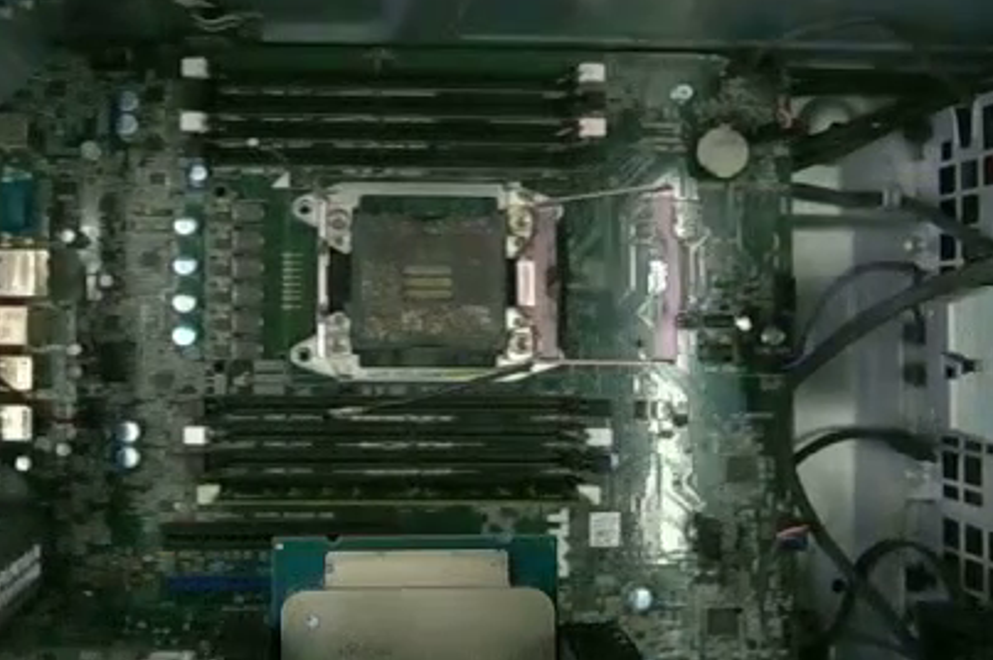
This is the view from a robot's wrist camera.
object width the CPU socket seen at <437, 269> (centimeters) = 9.2
the CPU socket seen at <437, 269> camera distance (centimeters) = 37.5
